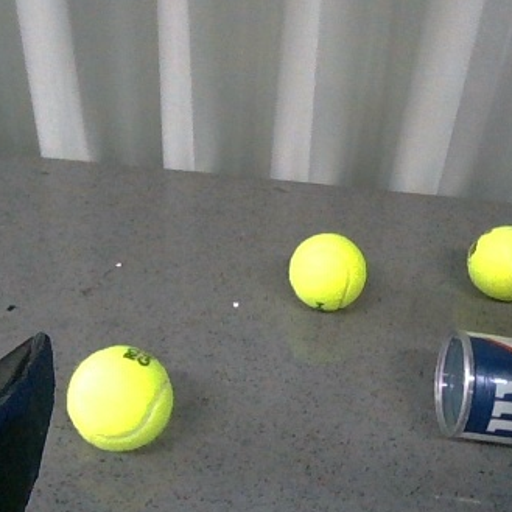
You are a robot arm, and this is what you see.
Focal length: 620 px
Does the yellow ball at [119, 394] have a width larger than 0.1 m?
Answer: no
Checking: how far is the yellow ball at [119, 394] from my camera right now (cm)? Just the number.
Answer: 37.3
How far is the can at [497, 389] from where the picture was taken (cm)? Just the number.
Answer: 38.7
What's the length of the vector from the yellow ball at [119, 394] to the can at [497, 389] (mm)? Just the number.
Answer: 234
